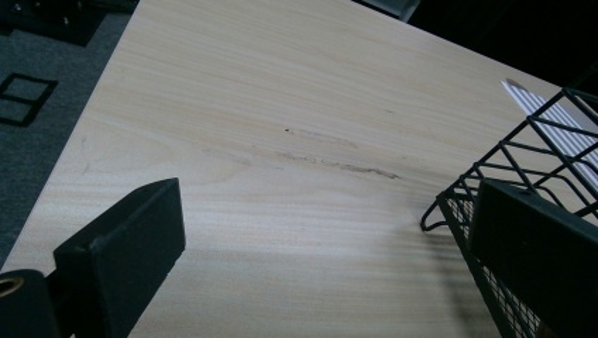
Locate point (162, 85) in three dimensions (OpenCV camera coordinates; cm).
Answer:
(-9.2, -5.7, 20.5)

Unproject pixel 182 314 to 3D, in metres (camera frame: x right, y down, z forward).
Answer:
(-0.048, 0.060, 0.126)

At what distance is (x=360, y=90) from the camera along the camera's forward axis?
296mm

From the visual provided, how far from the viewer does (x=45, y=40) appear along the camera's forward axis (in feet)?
3.755

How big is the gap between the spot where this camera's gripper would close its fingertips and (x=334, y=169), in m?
0.101

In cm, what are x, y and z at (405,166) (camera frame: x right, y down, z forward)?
(8.5, -0.2, 24.6)

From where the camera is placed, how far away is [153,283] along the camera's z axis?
71 millimetres

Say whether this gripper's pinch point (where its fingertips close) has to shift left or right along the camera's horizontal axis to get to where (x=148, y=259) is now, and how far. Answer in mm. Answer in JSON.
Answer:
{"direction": "left", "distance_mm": 44}

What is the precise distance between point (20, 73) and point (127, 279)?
1.355 m

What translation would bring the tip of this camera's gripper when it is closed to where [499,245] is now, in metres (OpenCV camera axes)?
(0.043, 0.013, -0.034)

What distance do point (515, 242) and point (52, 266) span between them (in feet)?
0.522

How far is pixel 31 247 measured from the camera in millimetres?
122

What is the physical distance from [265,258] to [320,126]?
0.121 m

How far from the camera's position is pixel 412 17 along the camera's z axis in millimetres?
1799

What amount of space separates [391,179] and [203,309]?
0.514 feet

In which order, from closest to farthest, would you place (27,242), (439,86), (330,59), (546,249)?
1. (546,249)
2. (27,242)
3. (330,59)
4. (439,86)

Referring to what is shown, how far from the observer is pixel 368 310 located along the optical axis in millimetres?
156

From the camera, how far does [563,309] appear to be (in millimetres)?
65

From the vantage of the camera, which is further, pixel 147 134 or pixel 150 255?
pixel 147 134

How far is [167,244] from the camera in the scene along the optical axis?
77 mm

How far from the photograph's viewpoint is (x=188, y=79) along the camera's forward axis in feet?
0.716

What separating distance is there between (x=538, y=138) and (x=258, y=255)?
0.410 m

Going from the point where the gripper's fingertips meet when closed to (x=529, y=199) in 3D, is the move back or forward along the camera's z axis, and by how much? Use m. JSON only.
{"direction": "back", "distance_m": 0.039}

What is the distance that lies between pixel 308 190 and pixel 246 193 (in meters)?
0.040

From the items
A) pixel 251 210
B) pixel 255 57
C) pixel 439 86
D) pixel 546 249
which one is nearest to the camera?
pixel 546 249

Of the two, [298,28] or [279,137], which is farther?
[298,28]
